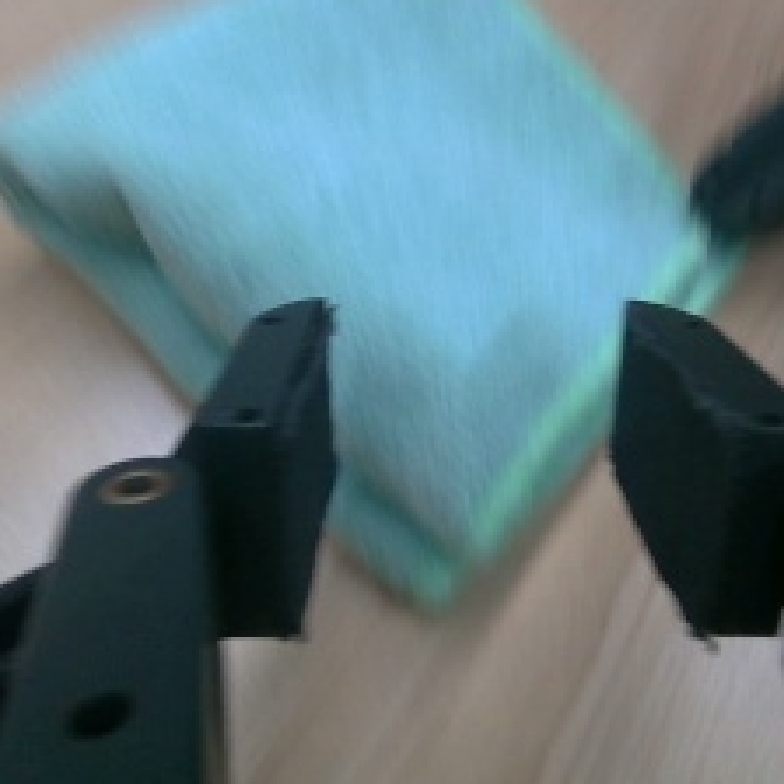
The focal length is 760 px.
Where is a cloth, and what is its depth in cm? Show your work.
Location: (386, 250)
Edges: (173, 5), (596, 447)
Size in the image = sqrt((596 - 173)**2 + (447 - 5)**2) = 612 px
True size ~ 12.9 cm
Depth = focal length * true size / size in the image = 760 * 12.9 / 612 = 16.0 cm
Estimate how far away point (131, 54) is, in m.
0.15
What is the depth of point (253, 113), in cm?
15.5
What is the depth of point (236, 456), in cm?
7.5
